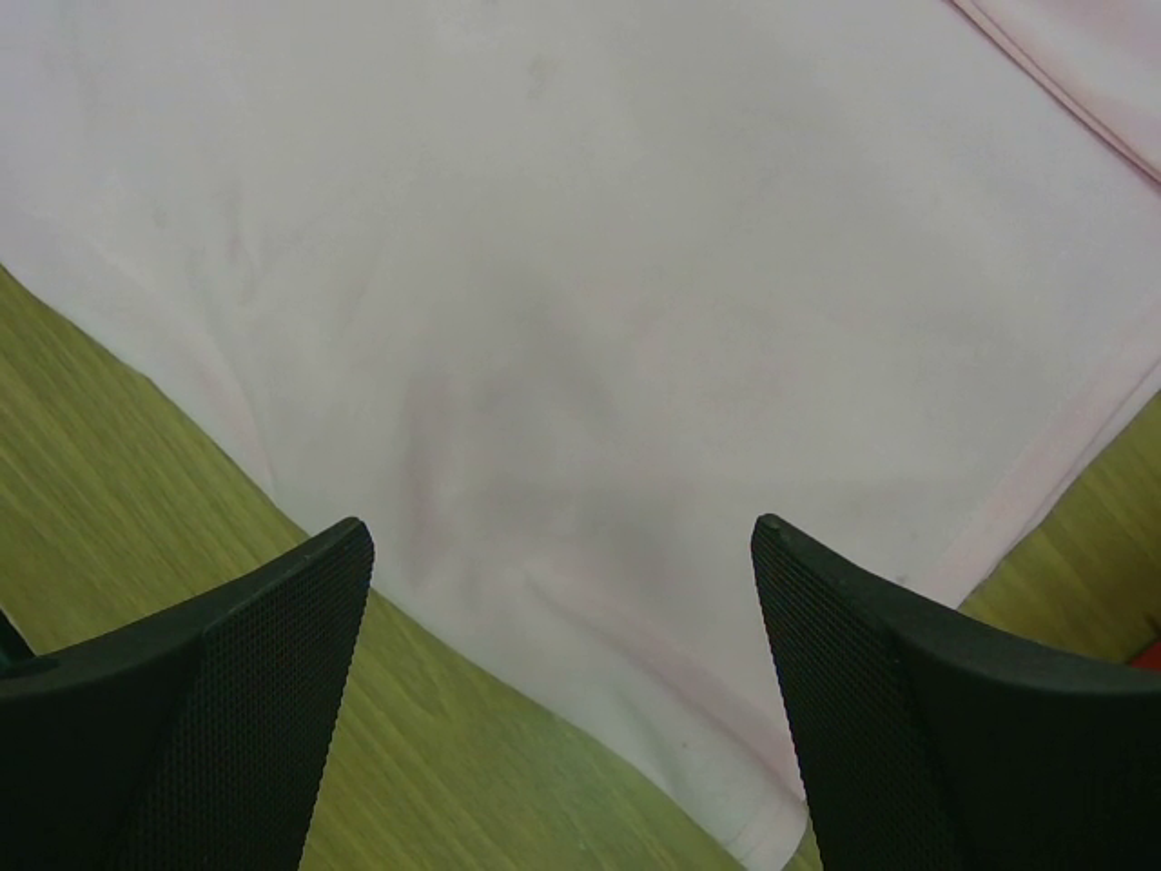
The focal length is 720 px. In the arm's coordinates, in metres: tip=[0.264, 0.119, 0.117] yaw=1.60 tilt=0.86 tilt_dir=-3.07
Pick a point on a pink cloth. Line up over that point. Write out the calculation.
Pink cloth: at (1091, 49)
Spot straight below the gripper: (583, 491)
Error right in the picture ≈ 0.173 m
Error up in the picture ≈ 0.148 m
Picture right, in the arm's axes = (cos(yaw), sin(yaw)) = (cos(1.60), sin(1.60)) = (-0.029, 1.000)
Picture up, in the arm's axes = (-sin(yaw), cos(yaw)) = (-1.000, -0.029)
Move = error right · picture right + error up · picture up = 0.173 · (-0.029, 1.000) + 0.148 · (-1.000, -0.029) = (-0.153, 0.169) m
Target = tip + move = (0.264, 0.119) + (-0.153, 0.169) = (0.111, 0.288) m
Distance to move = √((-0.153)² + 0.169²) = 0.228 m
Lined up before the move (within 0.02 m)? 0.228 ≥ 0.02, so no
